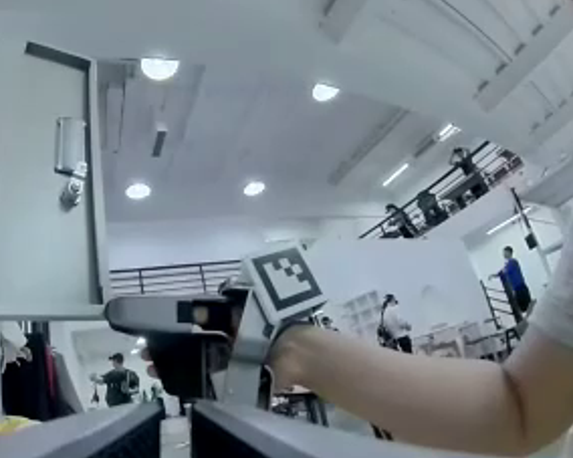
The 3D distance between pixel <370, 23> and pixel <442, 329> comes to 4.79 meters.
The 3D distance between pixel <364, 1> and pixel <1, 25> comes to 1.65 meters.
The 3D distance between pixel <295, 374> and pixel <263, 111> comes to 5.01 meters.
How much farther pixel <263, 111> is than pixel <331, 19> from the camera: 3.24 meters.
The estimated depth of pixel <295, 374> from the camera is 0.25 meters.
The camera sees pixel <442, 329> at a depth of 5.02 meters.
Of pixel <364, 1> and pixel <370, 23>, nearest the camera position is pixel <364, 1>.
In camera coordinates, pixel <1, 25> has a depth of 0.73 meters.
